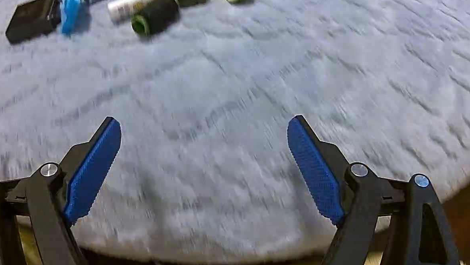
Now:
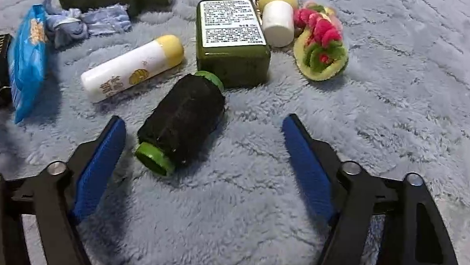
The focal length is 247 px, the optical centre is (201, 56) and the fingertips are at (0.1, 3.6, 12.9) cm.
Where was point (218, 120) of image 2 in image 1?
[175, 15]
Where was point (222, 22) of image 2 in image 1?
out of view
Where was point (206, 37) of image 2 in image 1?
out of view
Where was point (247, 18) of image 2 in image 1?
out of view
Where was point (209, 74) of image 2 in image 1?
out of view
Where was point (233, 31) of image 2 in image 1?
out of view
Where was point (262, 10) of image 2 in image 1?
out of view
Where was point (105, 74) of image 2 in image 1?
[120, 4]
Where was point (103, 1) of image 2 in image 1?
out of view
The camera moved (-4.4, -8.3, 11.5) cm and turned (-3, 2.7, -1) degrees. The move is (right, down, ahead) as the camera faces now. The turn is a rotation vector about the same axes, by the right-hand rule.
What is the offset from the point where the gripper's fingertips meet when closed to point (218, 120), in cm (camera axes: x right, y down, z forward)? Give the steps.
In image 1: (175, 15)
Lens distortion: small
Corrected for the turn = (175, 15) rotated by (3, -2.7, 1) degrees = (164, 1)
Parallax in y = 1 − 120 = -119 px
Pixels from centre = 1 − 56 = -55 px
Depth = (focal length × move down − pixels from centre × move ahead) ÷ parallax = (247 × (-8.3) − (-55) × 11.5) ÷ (-119) = (-2050.1 − (-632.5)) ÷ (-119) = -1417.6 ÷ (-119) = 11.9 cm
Right of the camera = (x − centre x) × depth ÷ focal length = (218 − 201) × 11.9 ÷ 247 = 0.8 cm
Down from the camera = (y − centre y) × depth ÷ focal length = (120 − 56) × 11.9 ÷ 247 = 3.1 cm
From the fingertips = (right, down, depth) − fingertips = (0.8, 3.1, 11.9) − (0.1, 3.6, 12.9) = (0.7, -0.5, -1.0) cm
Between the fingers? yes
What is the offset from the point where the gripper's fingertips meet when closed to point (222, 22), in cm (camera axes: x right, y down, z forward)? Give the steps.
In image 1: out of view, so can't triangulate
Estimated depth ≈ 14.6 cm
Right of the camera = (x − centre x) × depth ÷ focal length = (222 − 201) × 14.6 ÷ 247 = 1.2 cm
Down from the camera = (y − centre y) × depth ÷ focal length = (22 − 56) × 14.6 ÷ 247 = -2.0 cm
From the fingertips = (right, down, depth) − fingertips = (1.2, -2.0, 14.6) − (0.1, 3.6, 12.9) = (1.1, -5.6, 1.7) cm
Between the fingers? no
